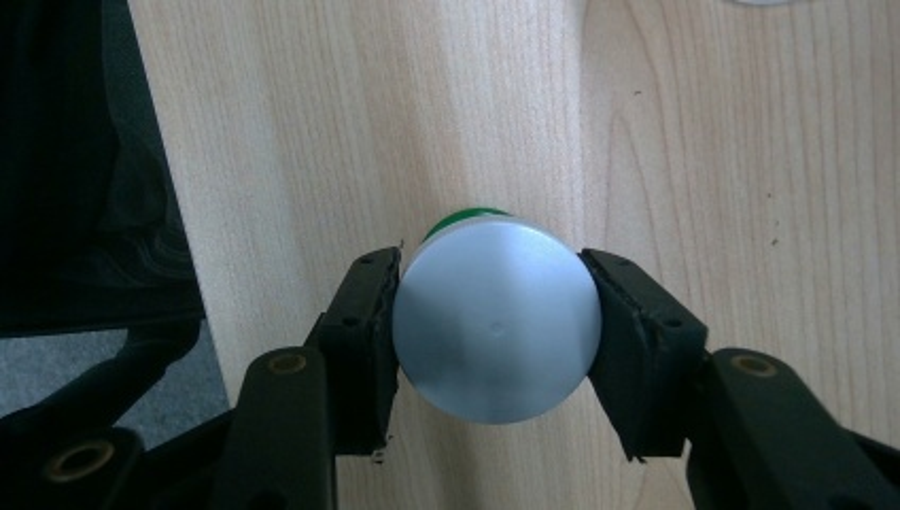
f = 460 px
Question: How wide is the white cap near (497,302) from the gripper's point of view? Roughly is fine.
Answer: about 0.04 meters

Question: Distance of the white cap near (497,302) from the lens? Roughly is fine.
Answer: about 0.08 meters

